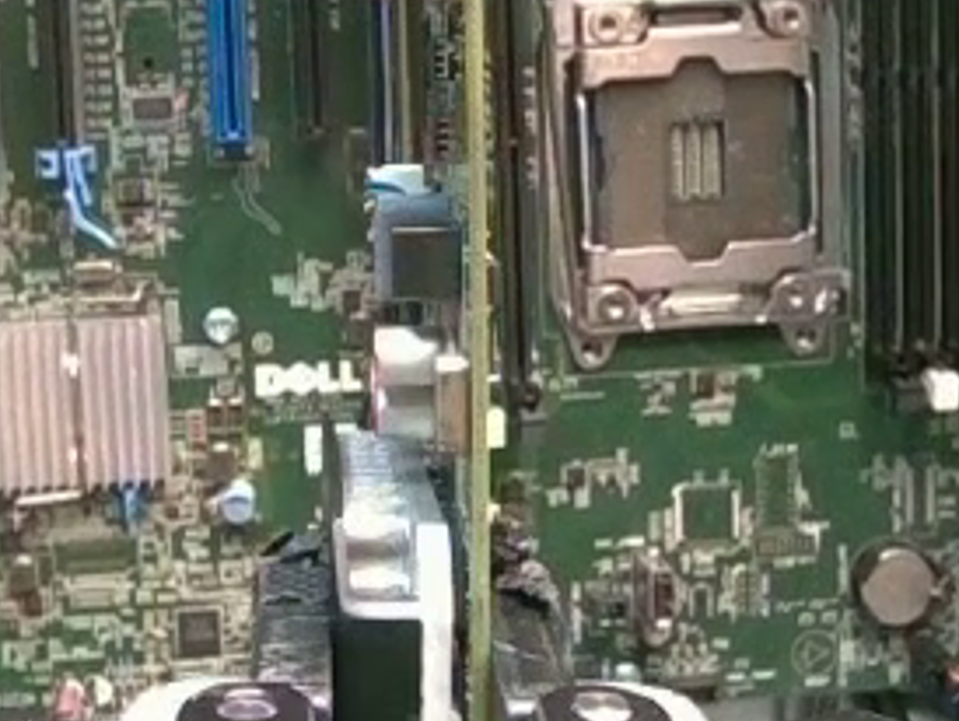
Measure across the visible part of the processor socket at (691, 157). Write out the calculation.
Real size ≈ 7.8 cm
Edge pixels: (548, 164), (838, 151)
Size in pixels = √((838 - 548)² + (164 - 151)²) = 290 px
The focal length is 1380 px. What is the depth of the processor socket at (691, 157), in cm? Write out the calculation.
Depth = focal length × real size / size in pixels = 1380 × 7.8 / 290 = 37.1 cm
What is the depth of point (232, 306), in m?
0.351
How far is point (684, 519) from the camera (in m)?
0.361
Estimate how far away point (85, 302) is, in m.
0.347
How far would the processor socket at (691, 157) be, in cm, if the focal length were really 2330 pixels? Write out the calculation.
Depth = focal length × real size / size in pixels = 2330 × 7.8 / 290 = 62.7 cm
